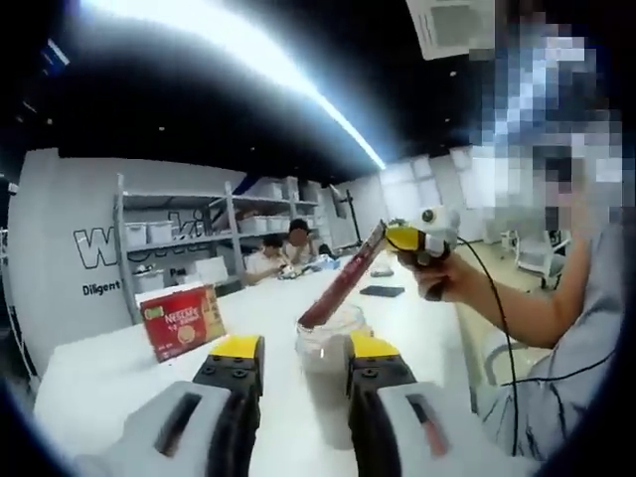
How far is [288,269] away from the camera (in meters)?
1.472

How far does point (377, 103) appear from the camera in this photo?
2.374 metres

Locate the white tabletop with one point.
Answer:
(119, 363)

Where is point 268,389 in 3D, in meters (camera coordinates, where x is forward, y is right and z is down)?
(0.288, -0.072, 0.254)

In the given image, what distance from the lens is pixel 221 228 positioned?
3067mm

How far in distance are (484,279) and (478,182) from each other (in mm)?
5309

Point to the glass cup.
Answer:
[331, 335]

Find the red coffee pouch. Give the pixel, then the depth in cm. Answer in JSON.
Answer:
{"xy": [343, 278], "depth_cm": 18.0}

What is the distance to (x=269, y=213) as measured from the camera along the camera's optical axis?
163.75 inches

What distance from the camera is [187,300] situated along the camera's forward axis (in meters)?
0.484

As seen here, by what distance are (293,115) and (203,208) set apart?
189.4 centimetres

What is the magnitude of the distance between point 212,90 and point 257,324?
7.008 feet

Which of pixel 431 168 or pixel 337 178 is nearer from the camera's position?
pixel 431 168

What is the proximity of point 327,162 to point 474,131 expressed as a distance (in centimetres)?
360.3

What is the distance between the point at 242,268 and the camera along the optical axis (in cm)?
262.7

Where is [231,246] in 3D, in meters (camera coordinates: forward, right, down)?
(3.164, -1.271, 0.102)

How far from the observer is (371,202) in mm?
5365

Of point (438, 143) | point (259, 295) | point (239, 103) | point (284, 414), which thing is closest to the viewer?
point (284, 414)

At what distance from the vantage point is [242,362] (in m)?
0.086

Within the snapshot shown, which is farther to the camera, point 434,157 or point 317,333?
point 434,157
